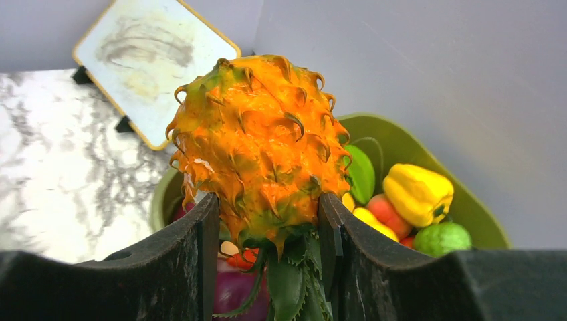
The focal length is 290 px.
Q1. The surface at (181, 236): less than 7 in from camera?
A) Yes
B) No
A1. A) Yes

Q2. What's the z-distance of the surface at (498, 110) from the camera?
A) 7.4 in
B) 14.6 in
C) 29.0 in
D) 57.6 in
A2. B) 14.6 in

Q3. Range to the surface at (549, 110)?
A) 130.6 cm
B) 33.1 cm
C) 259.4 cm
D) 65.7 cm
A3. B) 33.1 cm

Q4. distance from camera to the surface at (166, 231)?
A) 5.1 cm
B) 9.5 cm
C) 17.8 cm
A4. B) 9.5 cm

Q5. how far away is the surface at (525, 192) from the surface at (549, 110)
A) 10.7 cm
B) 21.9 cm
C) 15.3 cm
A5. A) 10.7 cm

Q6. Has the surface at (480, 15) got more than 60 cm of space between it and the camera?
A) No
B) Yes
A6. A) No

